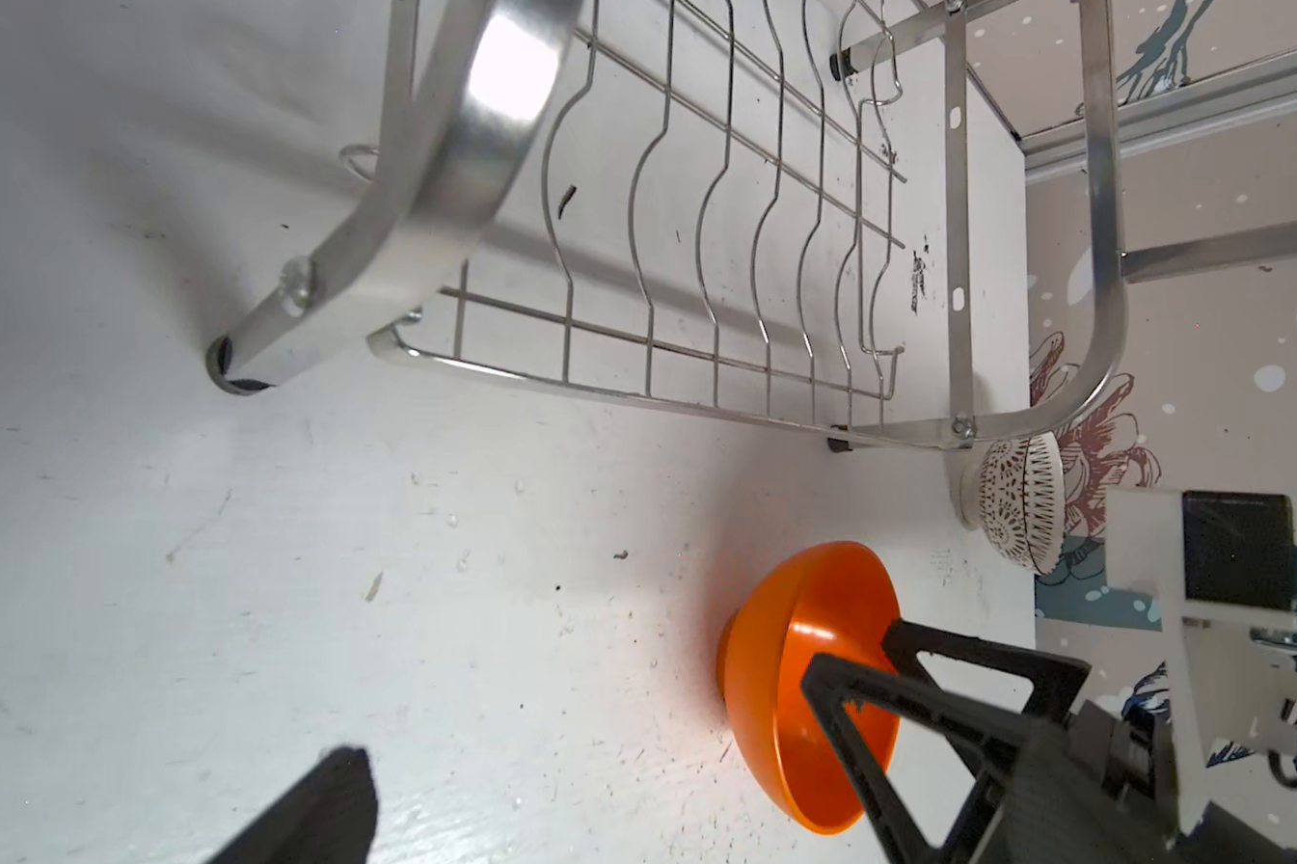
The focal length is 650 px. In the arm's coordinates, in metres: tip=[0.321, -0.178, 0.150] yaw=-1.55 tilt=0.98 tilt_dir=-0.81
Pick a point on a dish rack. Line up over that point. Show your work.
Dish rack: pixel (725, 113)
Going straight down, the gripper lands at: (321, 642)
Error right in the image ≈ 0.169 m
Error up in the image ≈ 0.216 m
Image right, in the arm's axes = (cos(yaw), sin(yaw)) = (cos(-1.55), sin(-1.55)) = (0.021, -1.000)
Image up, in the arm's axes = (-sin(yaw), cos(yaw)) = (1.000, 0.021)
Move = error right × image right + error up × image up = 0.169 × (0.021, -1.000) + 0.216 × (1.000, 0.021) = (0.220, -0.164) m
Goal = tip + move = (0.321, -0.178) + (0.220, -0.164) = (0.541, -0.342) m
Distance to move = √(0.220² + (-0.164)²) = 0.274 m
Lined up already (within 0.02 m)? 0.274 ≥ 0.02, so no
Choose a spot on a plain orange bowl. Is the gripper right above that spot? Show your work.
Plain orange bowl: pixel (790, 607)
Going straight down, the gripper lands at: (321, 642)
Error right in the image ≈ 0.158 m
Error up in the image ≈ -0.004 m
Image right, in the arm's axes = (cos(yaw), sin(yaw)) = (cos(-1.55), sin(-1.55)) = (0.021, -1.000)
Image up, in the arm's axes = (-sin(yaw), cos(yaw)) = (1.000, 0.021)
Move = error right × image right + error up × image up = 0.158 × (0.021, -1.000) + (-0.004) × (1.000, 0.021) = (-0.001, -0.158) m
Goal = tip + move = (0.321, -0.178) + (-0.001, -0.158) = (0.320, -0.336) m
Distance to move = √((-0.001)² + (-0.158)²) = 0.158 m
Lined up (within 0.02 m)? 0.158 ≥ 0.02, so no
